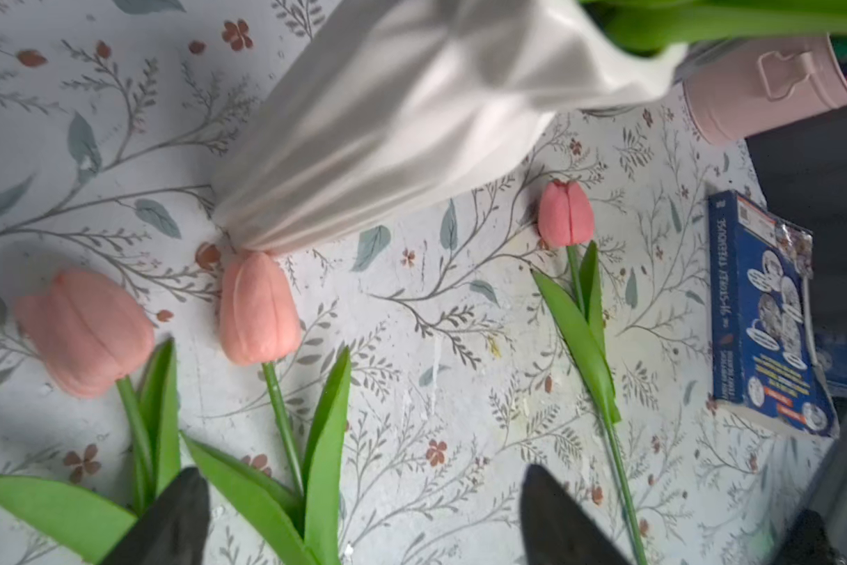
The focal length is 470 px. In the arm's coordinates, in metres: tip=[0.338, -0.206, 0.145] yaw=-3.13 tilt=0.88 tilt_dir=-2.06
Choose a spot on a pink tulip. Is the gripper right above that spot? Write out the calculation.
Pink tulip: at (88, 326)
Where the gripper would land: (208, 422)
Error right in the image ≈ -0.051 m
Error up in the image ≈ 0.035 m
Image right, in the arm's axes = (cos(yaw), sin(yaw)) = (cos(-3.13), sin(-3.13)) = (-1.000, -0.012)
Image up, in the arm's axes = (-sin(yaw), cos(yaw)) = (0.012, -1.000)
Move = error right · image right + error up · image up = -0.051 · (-1.000, -0.012) + 0.035 · (0.012, -1.000) = (0.051, -0.034) m
New position = tip + move = (0.338, -0.206) + (0.051, -0.034) = (0.389, -0.240) m
Distance to move = √(0.051² + (-0.034)²) = 0.061 m
Lined up (within 0.02 m)? 0.061 ≥ 0.02, so no
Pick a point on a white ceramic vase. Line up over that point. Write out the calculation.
White ceramic vase: at (458, 44)
Where the gripper would land: (208, 422)
Error right in the image ≈ 0.001 m
Error up in the image ≈ 0.076 m
Image right, in the arm's axes = (cos(yaw), sin(yaw)) = (cos(-3.13), sin(-3.13)) = (-1.000, -0.012)
Image up, in the arm's axes = (-sin(yaw), cos(yaw)) = (0.012, -1.000)
Move = error right · image right + error up · image up = 0.001 · (-1.000, -0.012) + 0.076 · (0.012, -1.000) = (0.000, -0.076) m
New position = tip + move = (0.338, -0.206) + (0.000, -0.076) = (0.338, -0.282) m
Distance to move = √(0.000² + (-0.076)²) = 0.076 m
Lined up before the move (within 0.02 m)? 0.076 ≥ 0.02, so no
